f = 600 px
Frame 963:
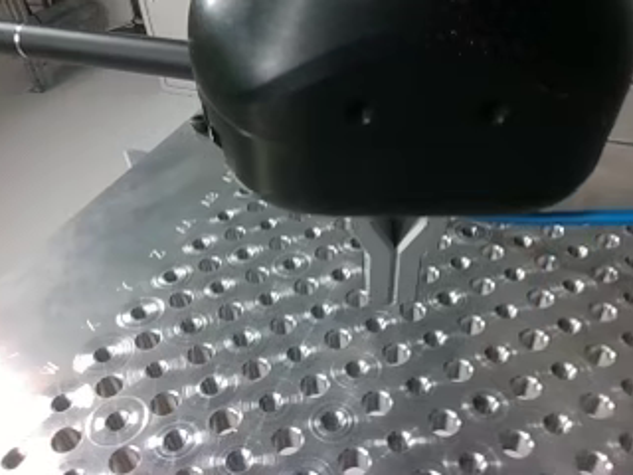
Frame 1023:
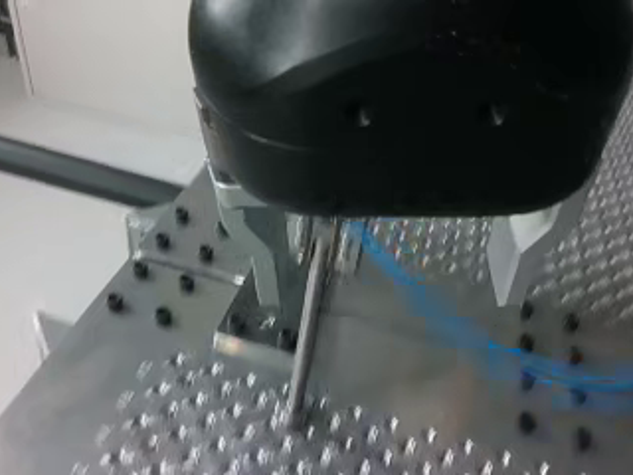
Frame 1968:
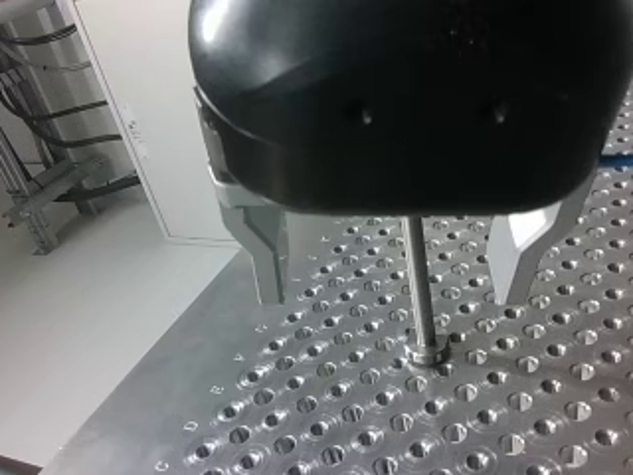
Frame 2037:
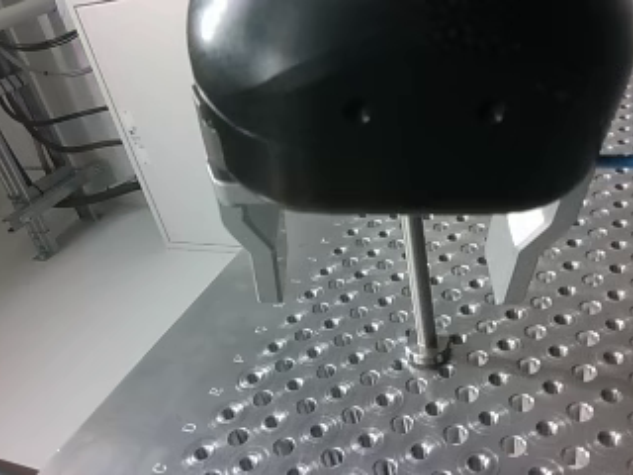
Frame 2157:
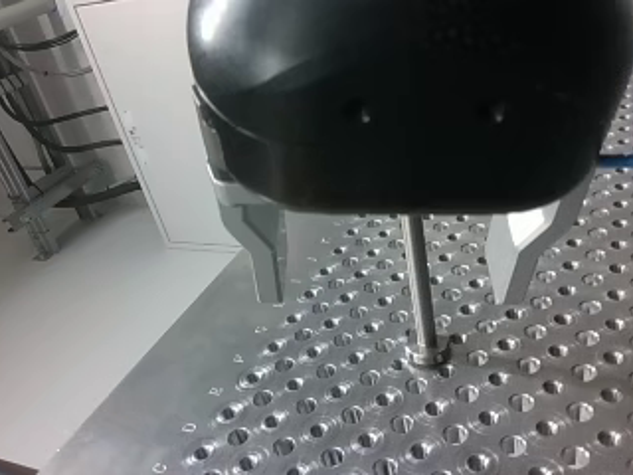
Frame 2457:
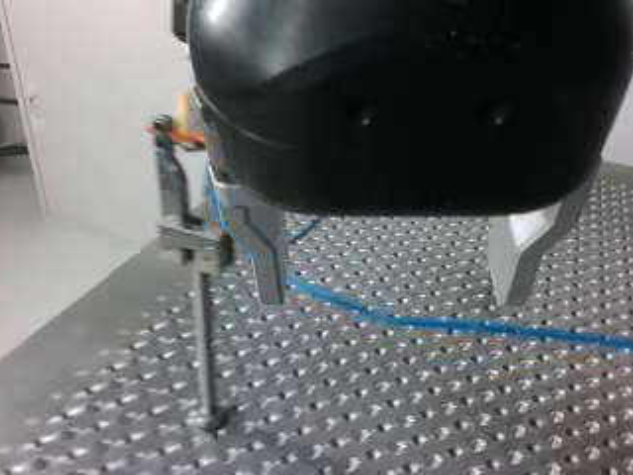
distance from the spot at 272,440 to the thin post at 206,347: 65 mm.
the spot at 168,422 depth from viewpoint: 328 mm.
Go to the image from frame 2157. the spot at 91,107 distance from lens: 1948 mm.
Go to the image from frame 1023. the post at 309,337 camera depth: 271 mm.
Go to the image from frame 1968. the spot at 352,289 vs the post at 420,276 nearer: The post at 420,276.
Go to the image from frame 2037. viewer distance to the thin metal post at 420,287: 231 mm.
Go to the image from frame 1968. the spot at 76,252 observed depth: 1917 mm.
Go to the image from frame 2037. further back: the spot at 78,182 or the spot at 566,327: The spot at 78,182.
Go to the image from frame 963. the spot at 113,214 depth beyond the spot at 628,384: 87 mm.
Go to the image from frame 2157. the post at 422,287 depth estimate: 231 mm.
